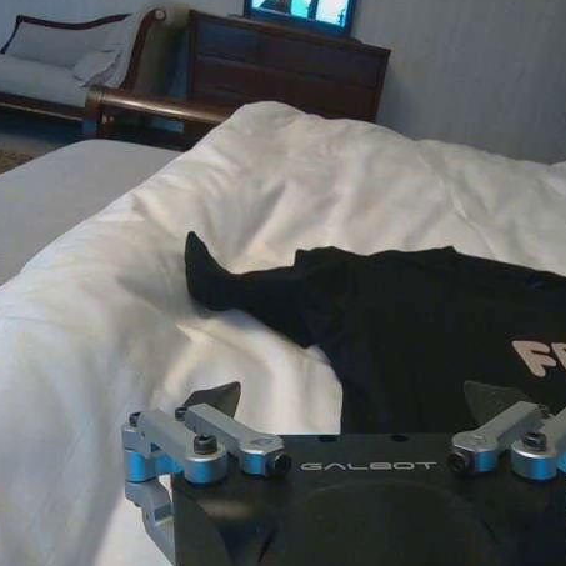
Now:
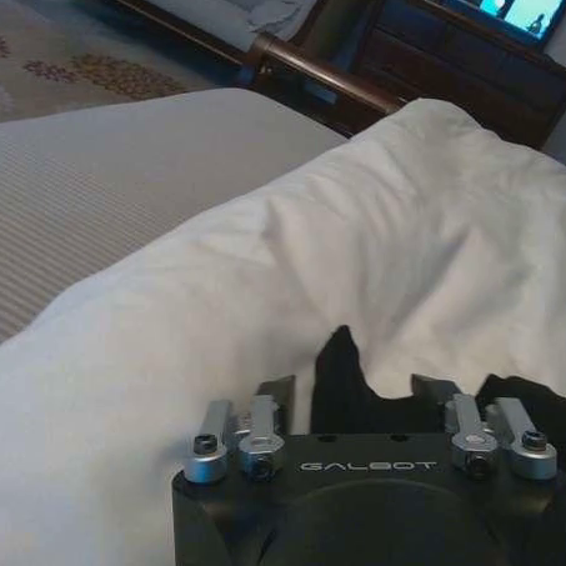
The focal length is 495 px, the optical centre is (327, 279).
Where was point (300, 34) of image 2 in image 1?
[129, 78]
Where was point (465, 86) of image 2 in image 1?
[294, 84]
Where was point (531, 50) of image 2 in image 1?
[339, 38]
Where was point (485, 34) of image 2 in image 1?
[295, 35]
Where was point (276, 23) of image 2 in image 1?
[102, 73]
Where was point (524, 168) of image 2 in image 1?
[341, 135]
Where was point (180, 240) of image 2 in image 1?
[81, 223]
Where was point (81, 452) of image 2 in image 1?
[69, 284]
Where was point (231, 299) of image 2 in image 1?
[121, 236]
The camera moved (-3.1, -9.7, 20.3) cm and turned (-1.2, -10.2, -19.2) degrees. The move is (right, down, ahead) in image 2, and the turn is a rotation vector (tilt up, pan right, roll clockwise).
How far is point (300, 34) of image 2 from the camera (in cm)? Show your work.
Same point in image 1: (129, 78)
Lens distortion: small
Corrected for the turn = (129, 78) rotated by (1.2, 10.2, 19.2) degrees = (297, 36)
Shift in x = 297 − 300 = -3 px, too small to triangulate
Depth ≈ 251.2 cm
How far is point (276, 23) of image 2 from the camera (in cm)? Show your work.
Same point in image 1: (102, 73)
Lens distortion: small
Corrected for the turn = (102, 73) rotated by (1.2, 10.2, 19.2) degrees = (275, 25)
Shift in y = 25 − 23 = 2 px, too small to triangulate
Depth ≈ 257.3 cm
